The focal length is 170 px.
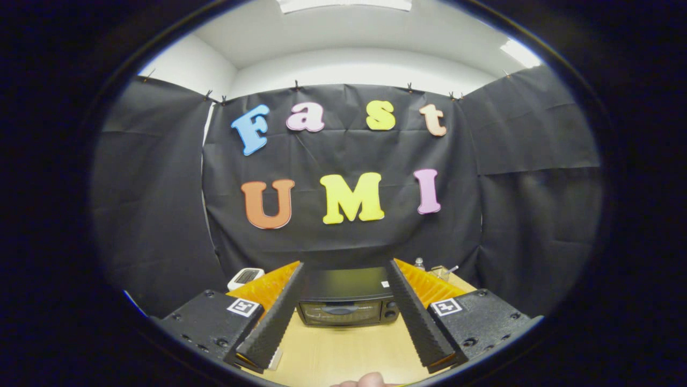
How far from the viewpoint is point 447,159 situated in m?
0.98

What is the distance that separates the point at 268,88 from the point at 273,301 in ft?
4.89

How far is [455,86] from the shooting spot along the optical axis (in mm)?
1123

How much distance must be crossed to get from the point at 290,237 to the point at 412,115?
117.6 centimetres

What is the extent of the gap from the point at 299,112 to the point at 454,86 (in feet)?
5.07

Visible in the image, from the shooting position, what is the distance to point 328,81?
101.7cm

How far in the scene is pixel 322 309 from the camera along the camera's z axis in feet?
1.34

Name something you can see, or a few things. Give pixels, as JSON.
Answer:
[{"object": "worktop", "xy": [343, 352]}]

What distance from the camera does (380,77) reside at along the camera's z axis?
106.2cm

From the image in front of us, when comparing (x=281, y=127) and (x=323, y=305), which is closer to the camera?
(x=323, y=305)

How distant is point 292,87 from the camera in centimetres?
92.1

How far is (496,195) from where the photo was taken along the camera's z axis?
0.83 m

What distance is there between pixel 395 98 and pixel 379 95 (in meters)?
0.12

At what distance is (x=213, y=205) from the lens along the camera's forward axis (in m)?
0.78

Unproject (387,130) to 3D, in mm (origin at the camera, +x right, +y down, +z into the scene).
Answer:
(240, -466, 982)

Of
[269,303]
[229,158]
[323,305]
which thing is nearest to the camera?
[269,303]

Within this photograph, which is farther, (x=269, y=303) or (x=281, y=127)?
(x=281, y=127)

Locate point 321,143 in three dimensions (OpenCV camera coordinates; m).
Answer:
(-0.151, -0.341, 0.928)
